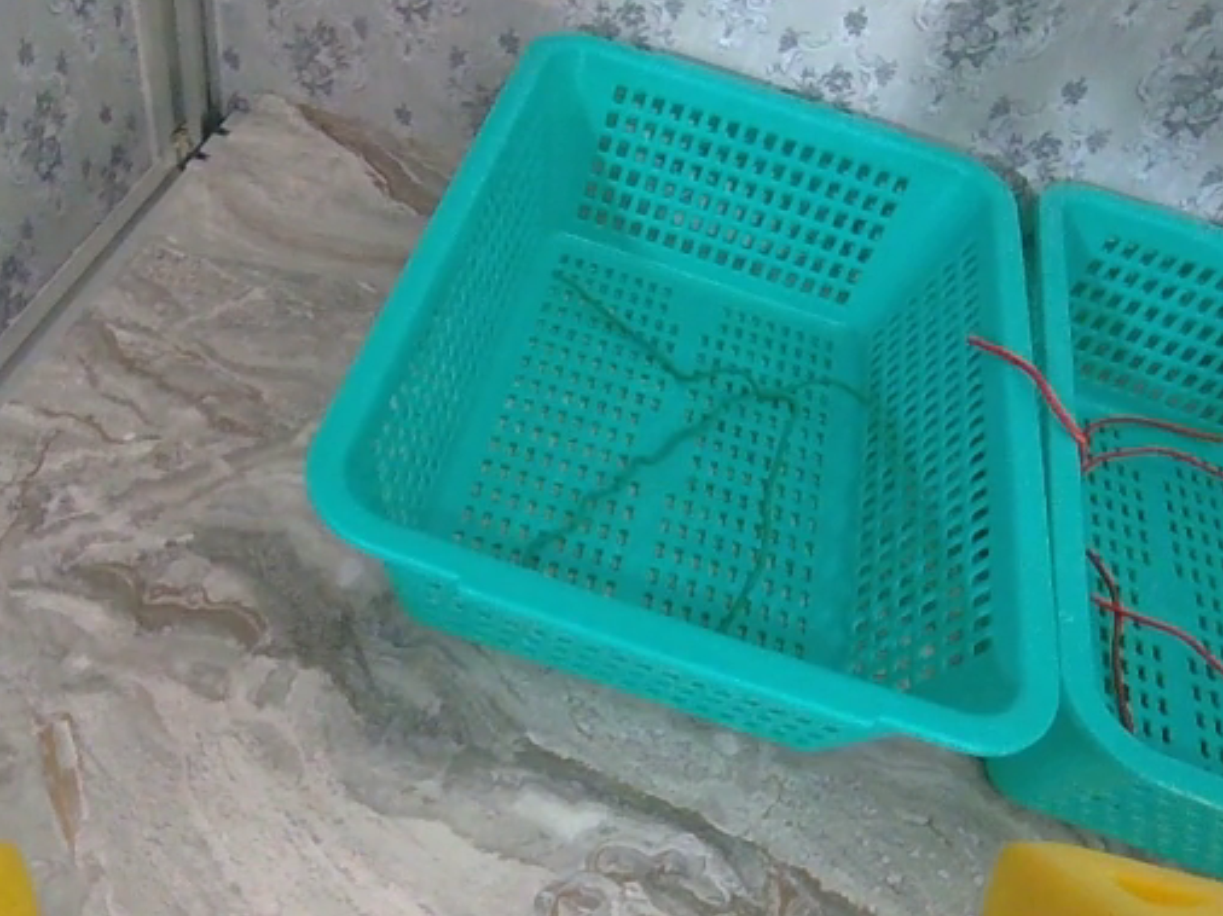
### Can I get the width of the teal basket seen at (670,441)? Answer in a sentence.
The width across the teal basket seen at (670,441) works out to 26.0 centimeters.

### Work out how far the teal basket seen at (670,441) is from the camera's viewpoint. Answer in a sentence.
In camera coordinates, the teal basket seen at (670,441) has a depth of 48.6 centimeters.

